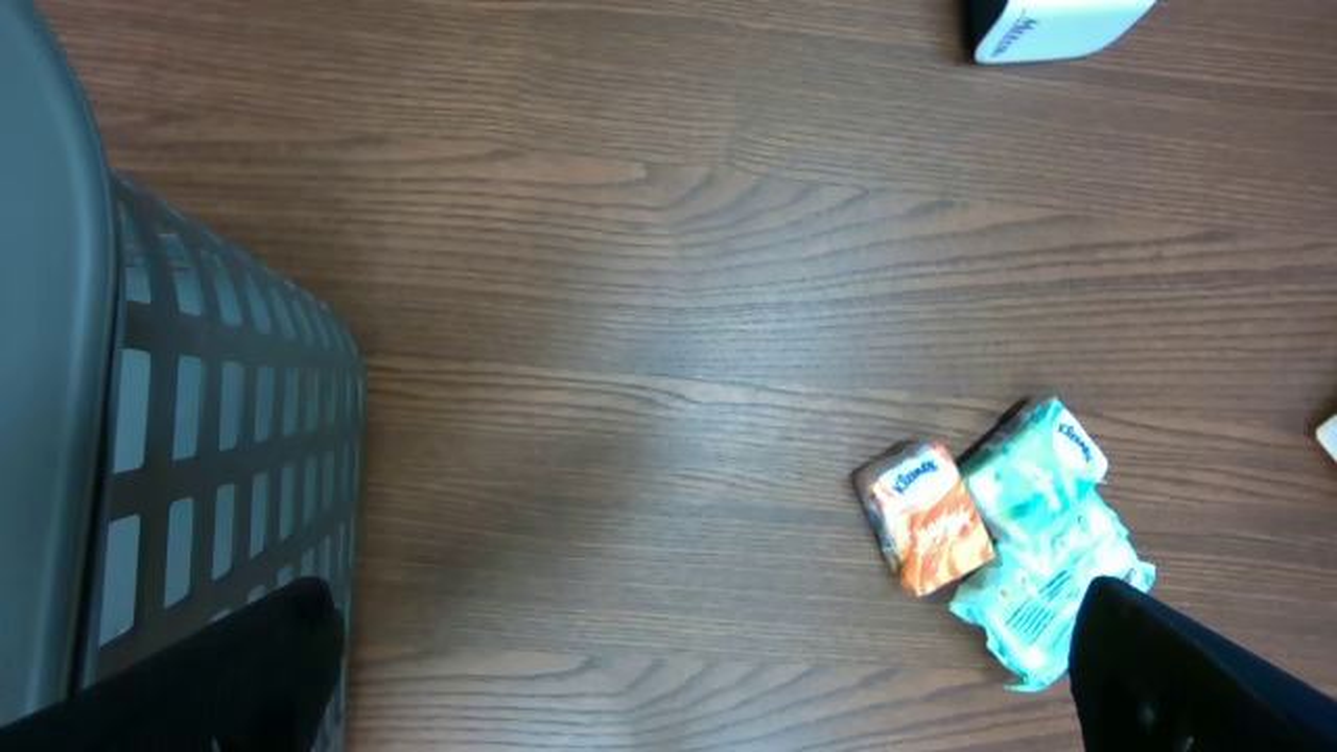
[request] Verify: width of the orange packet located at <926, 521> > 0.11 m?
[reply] no
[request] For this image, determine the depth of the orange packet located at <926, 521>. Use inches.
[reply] 14.8 in
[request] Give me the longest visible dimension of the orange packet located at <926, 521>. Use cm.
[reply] 8.0 cm
